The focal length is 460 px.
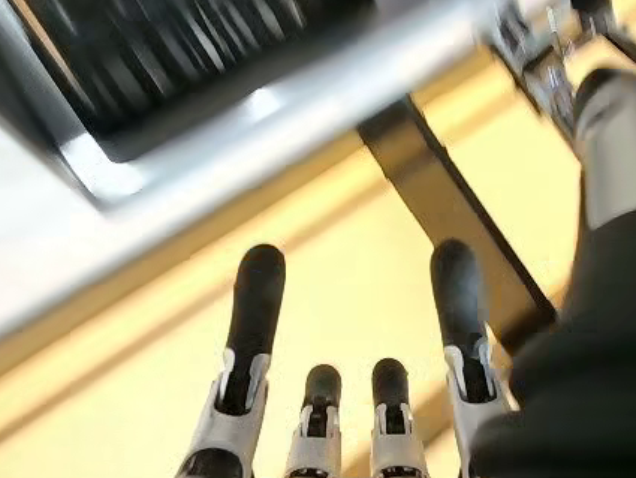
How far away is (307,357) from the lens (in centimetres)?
46.2

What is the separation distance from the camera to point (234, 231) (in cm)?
47.4

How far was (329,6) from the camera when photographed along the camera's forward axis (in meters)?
0.332

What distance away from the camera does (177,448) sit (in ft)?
1.401

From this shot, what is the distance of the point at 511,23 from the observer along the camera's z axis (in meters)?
0.399

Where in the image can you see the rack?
(165,44)
